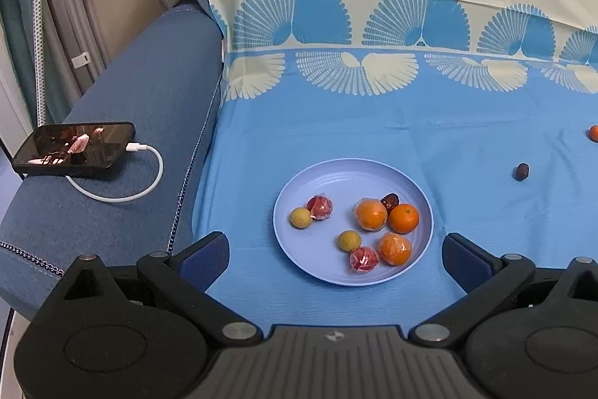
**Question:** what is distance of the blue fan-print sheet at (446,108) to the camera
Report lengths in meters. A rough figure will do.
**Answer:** It's about 0.61 meters away.

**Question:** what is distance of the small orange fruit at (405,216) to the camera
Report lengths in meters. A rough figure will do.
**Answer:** It's about 0.40 meters away.

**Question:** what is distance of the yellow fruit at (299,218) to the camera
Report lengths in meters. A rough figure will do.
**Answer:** It's about 0.40 meters away.

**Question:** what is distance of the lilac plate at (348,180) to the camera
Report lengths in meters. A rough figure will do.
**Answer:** It's about 0.47 meters away.

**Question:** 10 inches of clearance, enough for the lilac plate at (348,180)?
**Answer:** Yep

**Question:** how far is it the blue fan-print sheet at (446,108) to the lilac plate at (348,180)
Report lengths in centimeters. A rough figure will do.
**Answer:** Roughly 28 centimeters.

